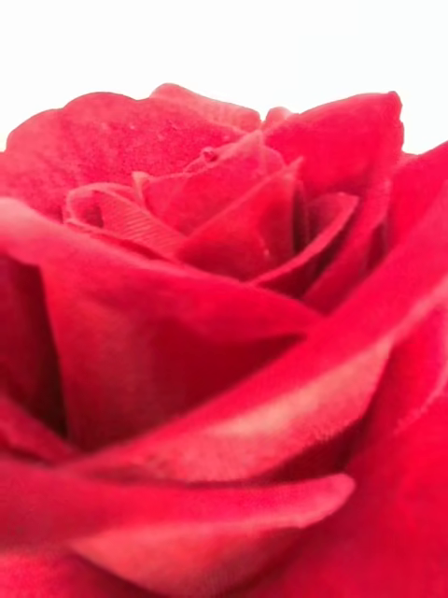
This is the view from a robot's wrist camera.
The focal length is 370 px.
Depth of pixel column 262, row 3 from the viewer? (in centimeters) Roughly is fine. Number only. 22
